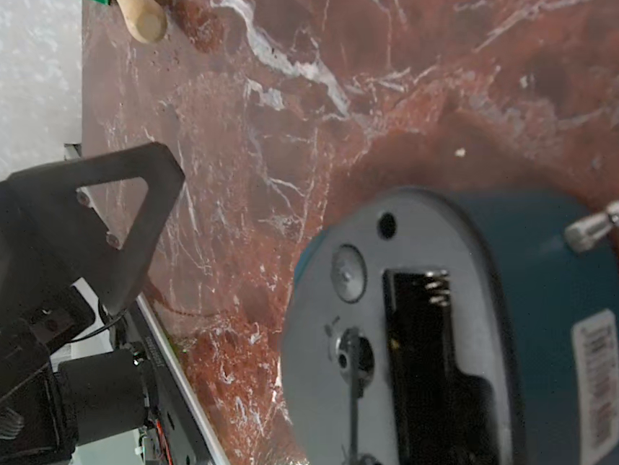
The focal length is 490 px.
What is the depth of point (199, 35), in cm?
26.9
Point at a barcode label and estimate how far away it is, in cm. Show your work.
Location: (591, 333)
Edge pixels: (593, 315), (603, 455)
Size in the image = sqrt((603 - 593)**2 + (455 - 315)**2) = 140 px
True size ~ 2.9 cm
Distance from the camera = focal length * true size / size in the image = 490 * 2.9 / 140 = 10.2 cm
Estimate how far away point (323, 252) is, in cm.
12.0
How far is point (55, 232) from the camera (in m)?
0.208
